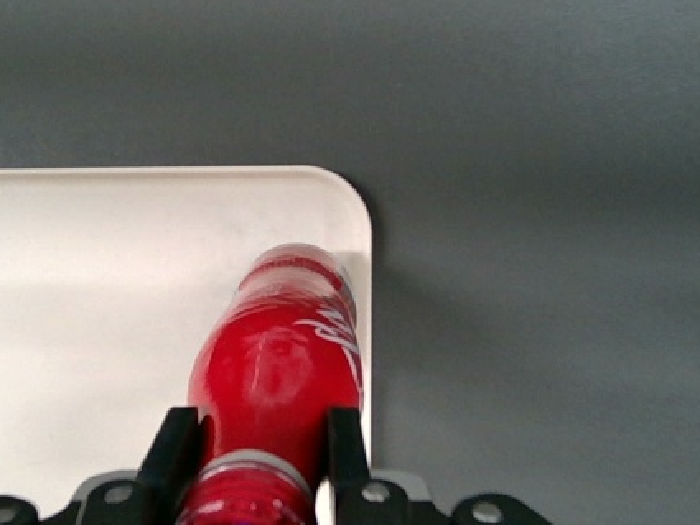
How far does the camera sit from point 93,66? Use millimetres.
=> 326 mm
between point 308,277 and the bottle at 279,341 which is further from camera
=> Point 308,277
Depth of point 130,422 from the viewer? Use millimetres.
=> 339 mm
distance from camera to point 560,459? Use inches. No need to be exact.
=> 13 in
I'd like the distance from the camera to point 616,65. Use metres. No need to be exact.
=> 0.32 m
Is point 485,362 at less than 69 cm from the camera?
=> Yes
